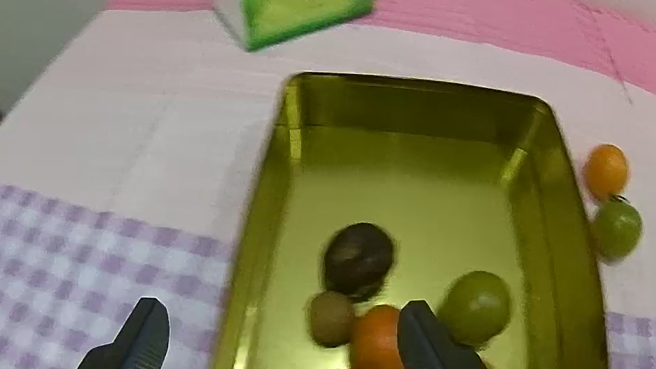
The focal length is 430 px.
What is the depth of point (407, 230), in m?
0.241
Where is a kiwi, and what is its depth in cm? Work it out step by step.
Location: (330, 317)
Edges: (321, 347), (338, 292)
Apparent span = sqrt((338 - 321)^2 + (347 - 292)^2) = 58 px
Physical span: about 2.8 cm
Distance = focal length * physical span / apparent span = 430 * 2.8 / 58 = 20.8 cm
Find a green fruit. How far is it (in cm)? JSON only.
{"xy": [616, 228], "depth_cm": 19.9}
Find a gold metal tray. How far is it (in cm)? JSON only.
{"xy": [419, 97], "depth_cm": 25.7}
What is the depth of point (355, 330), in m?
0.186
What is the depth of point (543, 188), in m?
0.237
